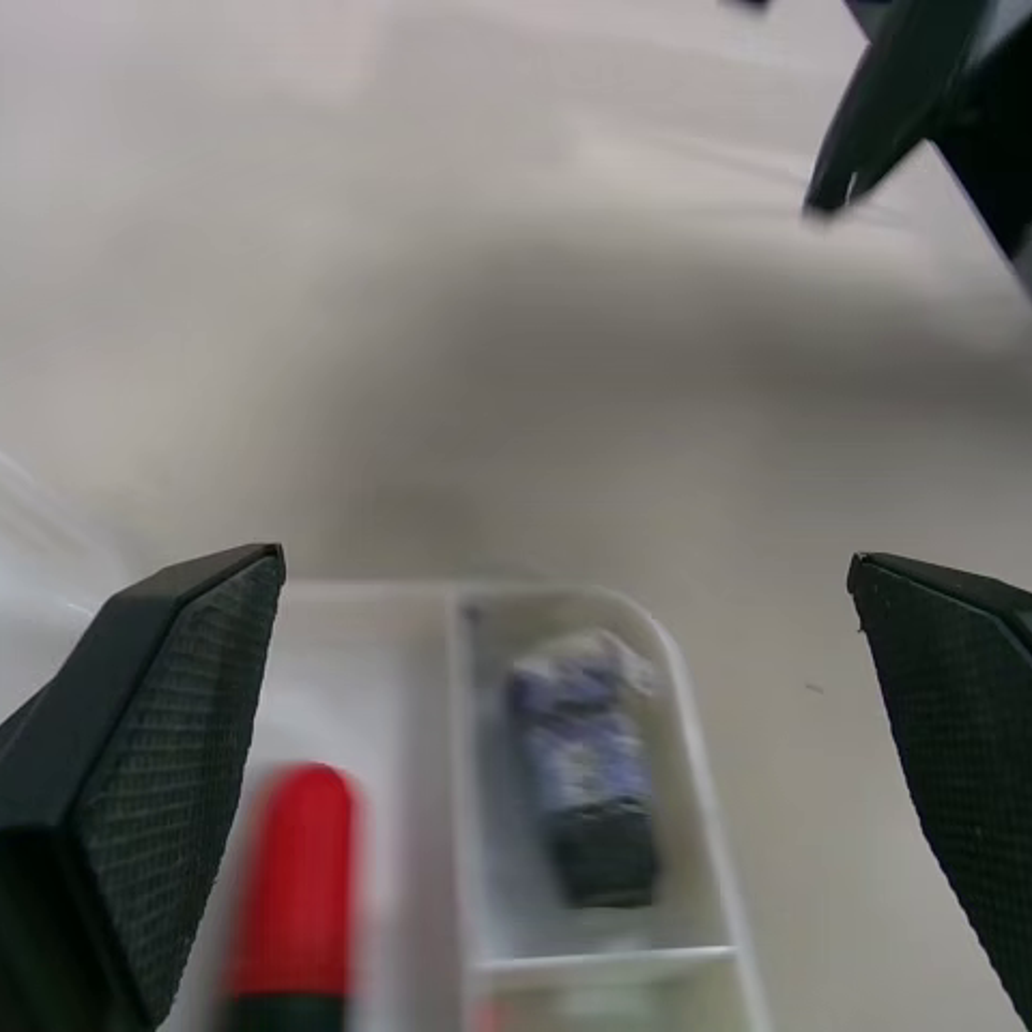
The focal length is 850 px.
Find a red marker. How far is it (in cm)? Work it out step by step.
Position in the image: (291, 951)
Edge pixels: (245, 896), (350, 901)
Apparent size = √((350 − 245)² + (901 − 896)²) = 105 px
True size ≈ 1.6 cm
Distance from the camera = focal length × true size / apparent size = 850 × 1.6 / 105 = 13.0 cm
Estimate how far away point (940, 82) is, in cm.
10.4
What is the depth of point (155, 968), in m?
0.066
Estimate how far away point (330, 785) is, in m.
0.144
